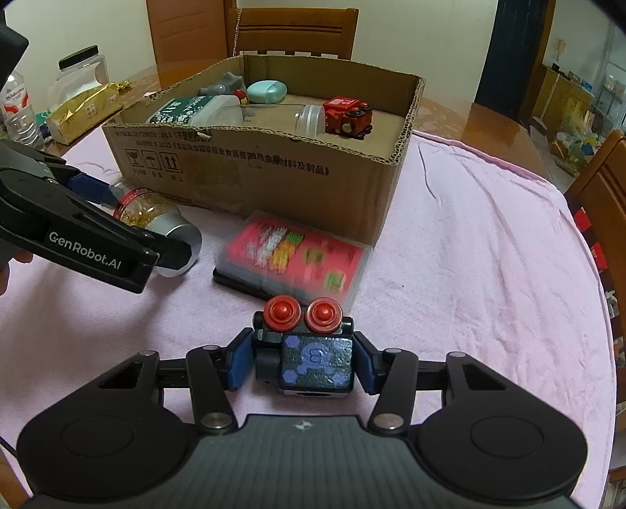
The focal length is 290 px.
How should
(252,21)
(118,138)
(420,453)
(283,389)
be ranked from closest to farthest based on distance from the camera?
(420,453) → (283,389) → (118,138) → (252,21)

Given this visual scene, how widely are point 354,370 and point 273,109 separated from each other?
0.317 m

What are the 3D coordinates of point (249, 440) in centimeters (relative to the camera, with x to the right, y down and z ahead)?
(-1.1, 3.4, 5.1)

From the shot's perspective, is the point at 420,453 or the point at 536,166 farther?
the point at 536,166

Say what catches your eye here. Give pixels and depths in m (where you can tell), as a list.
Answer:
- clear black-lidded jar (80, 70)
- dark blue toy train car (313, 361): 0.121 m
- gold packet (81, 107): 0.320 m
- pale teal case (266, 90): 0.310 m
- pink card case (297, 258): 0.174 m

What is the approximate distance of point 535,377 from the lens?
141 millimetres

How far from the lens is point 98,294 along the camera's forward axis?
0.178 metres

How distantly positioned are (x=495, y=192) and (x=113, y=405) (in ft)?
1.113

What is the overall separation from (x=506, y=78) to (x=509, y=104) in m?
0.350

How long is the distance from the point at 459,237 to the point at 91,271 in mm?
249

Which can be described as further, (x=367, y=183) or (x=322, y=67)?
(x=322, y=67)

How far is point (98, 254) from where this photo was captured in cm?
10.0

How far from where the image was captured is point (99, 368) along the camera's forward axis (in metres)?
0.146

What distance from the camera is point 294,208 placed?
0.189 metres

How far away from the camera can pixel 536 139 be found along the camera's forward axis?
87.40 inches

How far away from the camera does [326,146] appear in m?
0.145

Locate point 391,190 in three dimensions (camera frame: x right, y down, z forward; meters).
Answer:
(0.053, -0.047, 0.166)

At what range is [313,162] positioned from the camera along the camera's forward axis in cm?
15.6
